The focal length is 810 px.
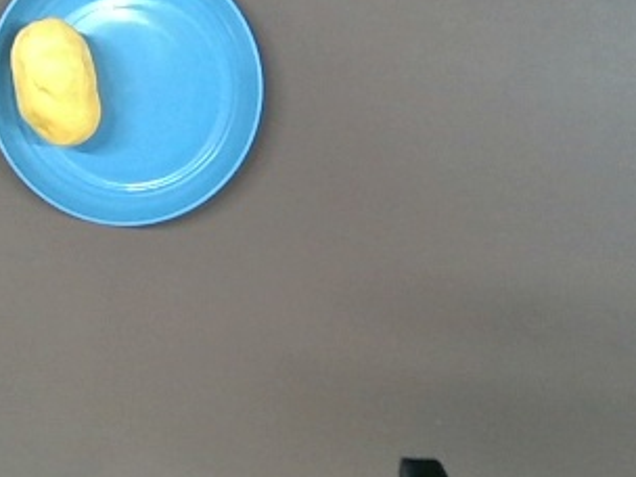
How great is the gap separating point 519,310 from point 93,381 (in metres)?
0.34

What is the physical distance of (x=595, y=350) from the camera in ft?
2.18

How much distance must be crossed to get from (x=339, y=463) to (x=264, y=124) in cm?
27.8

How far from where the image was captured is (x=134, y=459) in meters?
0.65

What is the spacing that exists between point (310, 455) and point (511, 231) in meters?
0.24

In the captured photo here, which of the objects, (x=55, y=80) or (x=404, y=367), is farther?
(x=404, y=367)

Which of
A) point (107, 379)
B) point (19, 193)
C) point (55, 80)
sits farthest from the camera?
point (107, 379)

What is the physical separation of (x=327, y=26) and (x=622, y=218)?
268 millimetres

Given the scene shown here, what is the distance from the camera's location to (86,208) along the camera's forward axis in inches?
23.14

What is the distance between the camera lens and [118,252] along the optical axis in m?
0.61

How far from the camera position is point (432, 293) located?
64.2 cm

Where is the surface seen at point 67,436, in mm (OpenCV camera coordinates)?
(-200, 158, 640)

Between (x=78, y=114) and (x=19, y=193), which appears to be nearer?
(x=78, y=114)

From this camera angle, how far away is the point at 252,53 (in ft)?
1.87

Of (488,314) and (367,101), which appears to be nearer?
(367,101)

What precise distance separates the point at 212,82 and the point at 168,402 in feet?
0.83

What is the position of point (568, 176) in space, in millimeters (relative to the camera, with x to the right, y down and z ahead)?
(186, -47, 632)

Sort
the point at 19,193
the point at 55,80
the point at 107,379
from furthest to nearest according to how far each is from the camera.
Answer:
1. the point at 107,379
2. the point at 19,193
3. the point at 55,80

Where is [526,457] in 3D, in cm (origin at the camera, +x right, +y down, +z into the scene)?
(16.3, 17.3, 68.0)

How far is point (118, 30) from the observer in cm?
56.7

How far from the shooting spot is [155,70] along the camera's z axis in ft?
1.89

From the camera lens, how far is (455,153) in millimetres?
619

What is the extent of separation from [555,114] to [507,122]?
3.6 cm
